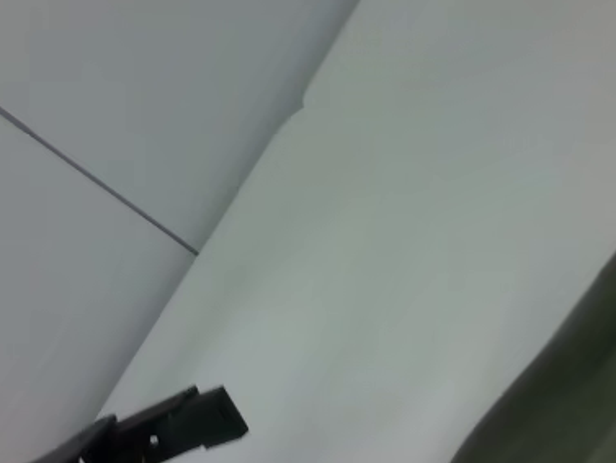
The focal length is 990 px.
Prompt: Q: distance between pixel column 237, row 206 and pixel column 272, row 274 (centimetres)? Answer in JSON.
Response: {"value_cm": 15.0}

Prompt: Checking: how far is pixel column 187, row 354 from my camera right now (centimetres)? Answer in JSON.
Response: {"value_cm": 77.2}

Prompt: Camera distance of pixel column 250, row 262 (centimetres)? Answer in JSON.
Response: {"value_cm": 78.0}

Prompt: Can you tell how far pixel column 384, row 72 is from the camera (centimetres)? Answer in JSON.
Response: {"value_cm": 79.3}

Prompt: Any idea how far pixel column 515, row 154 is from pixel column 100, row 131 (centimetres)? Answer in JSON.
Response: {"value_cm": 40.9}

Prompt: distance from camera to pixel column 237, row 206 (centimetres)? Answer in JSON.
Response: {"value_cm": 87.3}

